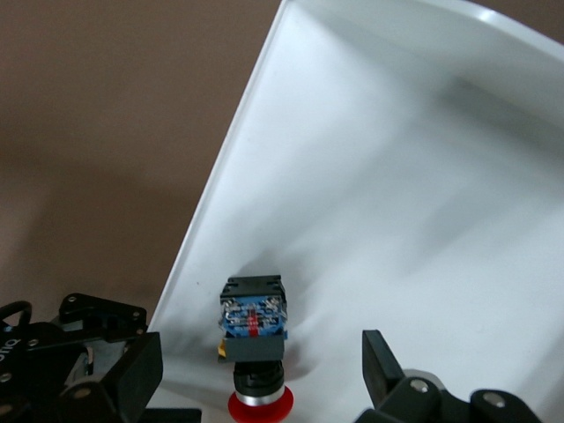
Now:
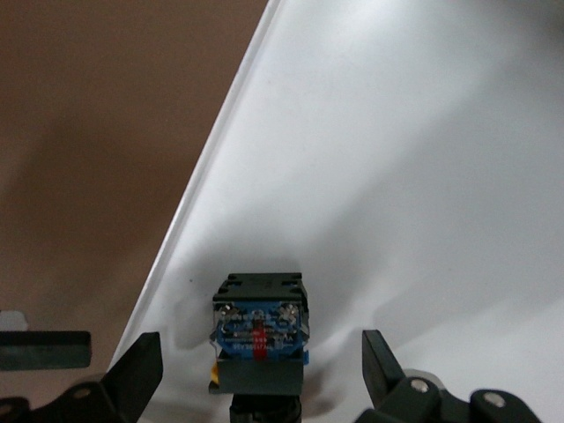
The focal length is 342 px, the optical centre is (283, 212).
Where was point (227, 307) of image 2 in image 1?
moved
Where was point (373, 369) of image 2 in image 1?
on the gripper
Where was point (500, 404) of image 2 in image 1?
on the gripper
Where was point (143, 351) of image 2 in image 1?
on the gripper
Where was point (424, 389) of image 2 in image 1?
on the gripper
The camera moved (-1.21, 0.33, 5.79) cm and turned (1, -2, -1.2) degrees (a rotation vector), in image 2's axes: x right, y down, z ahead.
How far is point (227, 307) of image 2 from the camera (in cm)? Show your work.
Same point in image 1: it moved, so can't triangulate
Estimated depth ≈ 15.2 cm
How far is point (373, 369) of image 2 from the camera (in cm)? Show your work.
Same point in image 1: it moves with the camera, so can't triangulate
Estimated depth ≈ 12.9 cm
